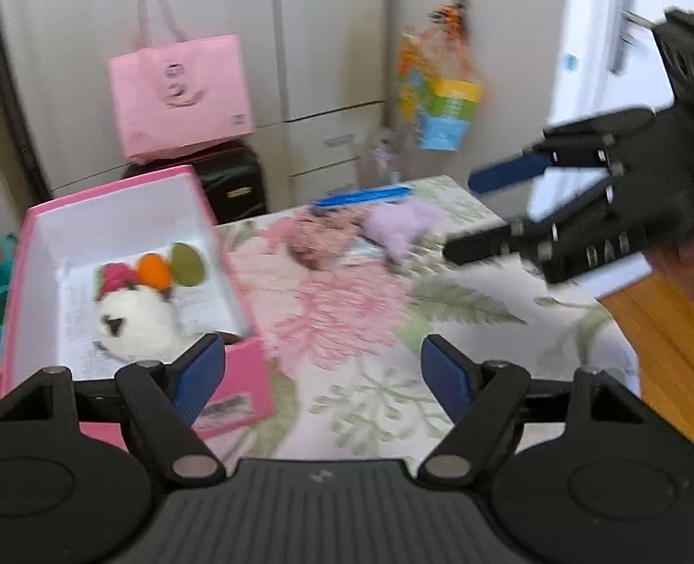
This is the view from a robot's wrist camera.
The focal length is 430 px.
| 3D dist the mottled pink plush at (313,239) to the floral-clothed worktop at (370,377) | 16.3 cm |
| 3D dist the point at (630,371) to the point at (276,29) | 108.4 cm |
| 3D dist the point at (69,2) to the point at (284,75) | 61.9 cm |
